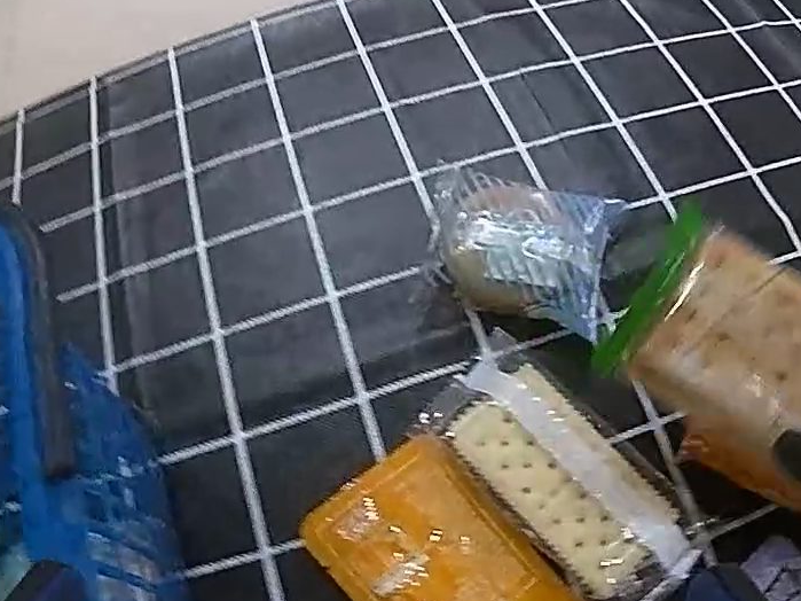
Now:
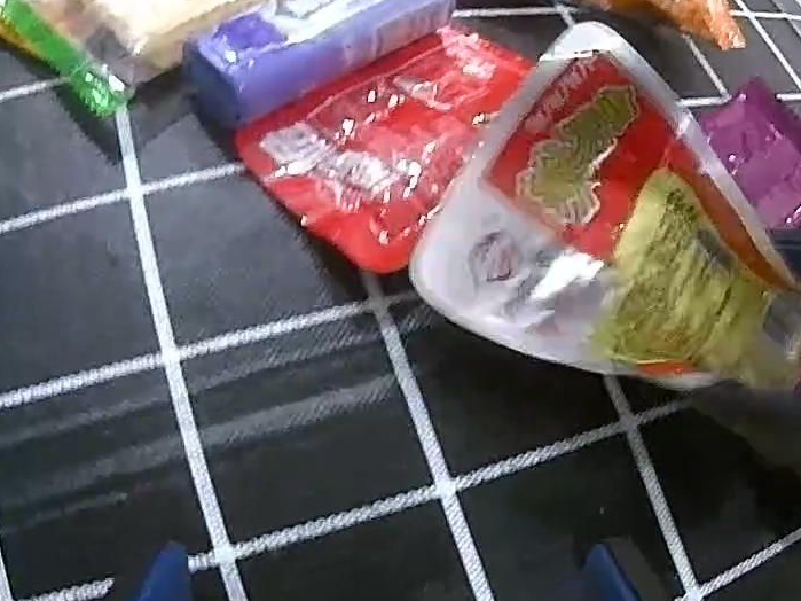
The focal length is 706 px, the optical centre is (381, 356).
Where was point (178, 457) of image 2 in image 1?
out of view
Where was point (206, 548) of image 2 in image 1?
out of view
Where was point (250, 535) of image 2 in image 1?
out of view
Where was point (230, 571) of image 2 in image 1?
out of view
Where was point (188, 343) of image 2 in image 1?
out of view
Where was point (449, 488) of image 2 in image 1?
out of view
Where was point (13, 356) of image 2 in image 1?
out of view
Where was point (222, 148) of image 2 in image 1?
out of view
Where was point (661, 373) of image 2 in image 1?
out of view
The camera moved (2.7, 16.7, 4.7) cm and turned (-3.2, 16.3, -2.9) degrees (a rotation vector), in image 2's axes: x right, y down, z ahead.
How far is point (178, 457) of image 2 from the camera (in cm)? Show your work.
In image 1: out of view, so can't triangulate
Depth by eye ≈ 14.6 cm
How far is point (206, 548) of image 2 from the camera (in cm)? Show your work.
In image 1: out of view, so can't triangulate
Depth by eye ≈ 14.0 cm
